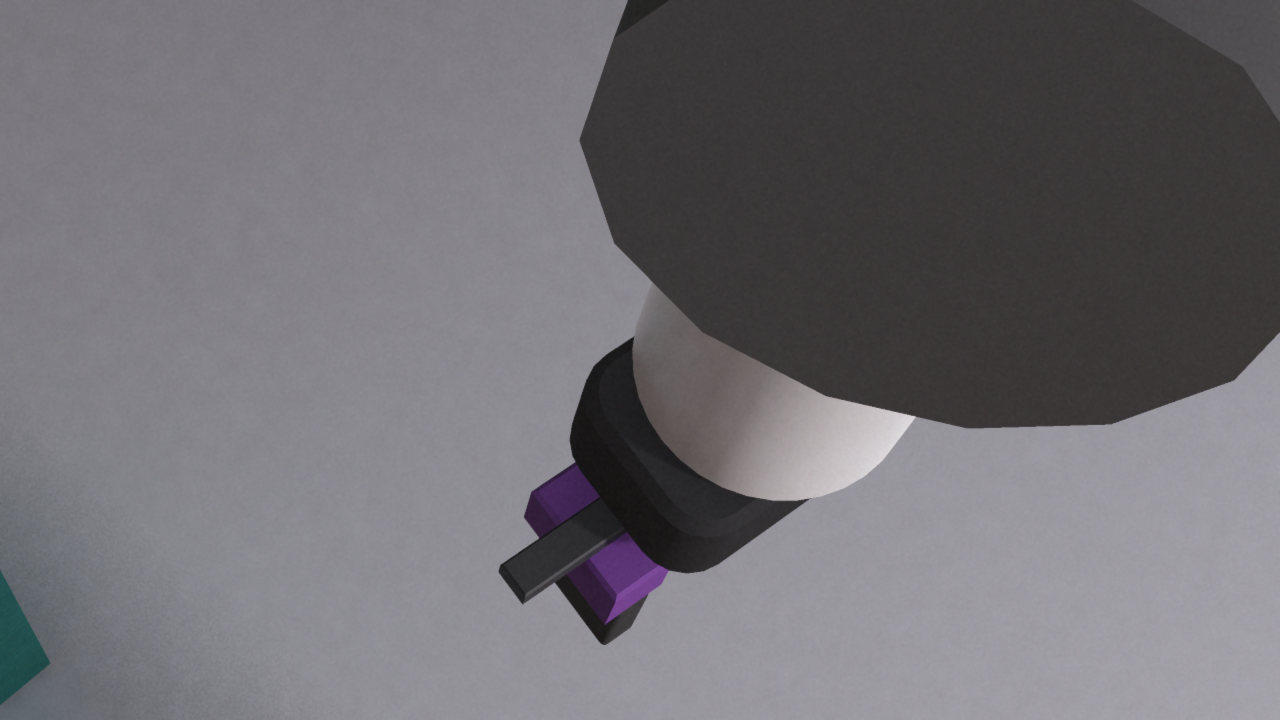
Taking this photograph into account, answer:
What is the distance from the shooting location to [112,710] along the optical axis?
5.473 ft

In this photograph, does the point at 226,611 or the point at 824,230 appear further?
the point at 226,611

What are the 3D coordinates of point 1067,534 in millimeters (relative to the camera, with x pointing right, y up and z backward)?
(364, -148, -1758)

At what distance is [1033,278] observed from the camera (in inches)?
9.73

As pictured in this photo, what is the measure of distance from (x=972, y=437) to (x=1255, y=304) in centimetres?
159.0

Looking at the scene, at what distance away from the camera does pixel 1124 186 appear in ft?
0.75

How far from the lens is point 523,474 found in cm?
179.2

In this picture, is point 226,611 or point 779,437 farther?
point 226,611

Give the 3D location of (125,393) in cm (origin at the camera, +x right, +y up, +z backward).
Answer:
(-45.8, -3.0, -184.0)

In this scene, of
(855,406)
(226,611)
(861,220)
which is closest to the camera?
(861,220)

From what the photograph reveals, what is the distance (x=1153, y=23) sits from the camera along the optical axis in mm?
209

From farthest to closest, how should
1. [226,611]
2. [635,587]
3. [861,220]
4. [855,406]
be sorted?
[226,611] > [635,587] > [855,406] > [861,220]

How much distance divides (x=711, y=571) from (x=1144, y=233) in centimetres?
151.5

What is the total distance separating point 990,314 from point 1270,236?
3.8 cm

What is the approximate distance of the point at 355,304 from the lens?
189.5 centimetres

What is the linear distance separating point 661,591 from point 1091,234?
150.5 centimetres

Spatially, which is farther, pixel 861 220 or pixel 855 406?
pixel 855 406

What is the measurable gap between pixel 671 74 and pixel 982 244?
4.3 centimetres

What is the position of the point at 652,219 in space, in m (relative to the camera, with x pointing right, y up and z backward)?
(0.002, 0.018, -0.258)

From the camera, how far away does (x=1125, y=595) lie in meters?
1.73

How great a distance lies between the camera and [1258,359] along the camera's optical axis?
1859mm

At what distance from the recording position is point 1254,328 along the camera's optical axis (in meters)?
0.24

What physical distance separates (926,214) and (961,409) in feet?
0.13
